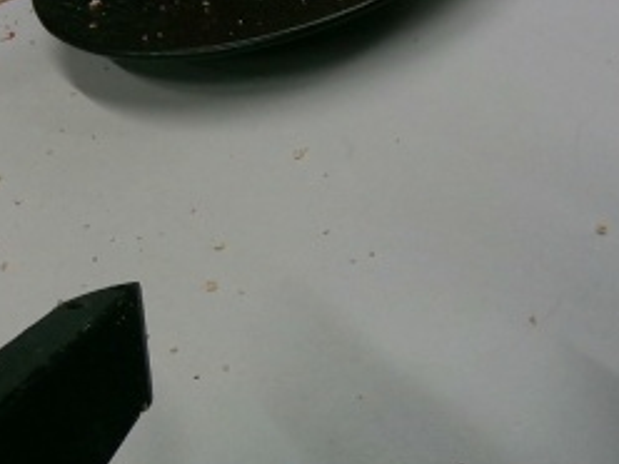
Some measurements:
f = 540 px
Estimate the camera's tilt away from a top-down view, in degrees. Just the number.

41

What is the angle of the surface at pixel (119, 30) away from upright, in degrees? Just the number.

73

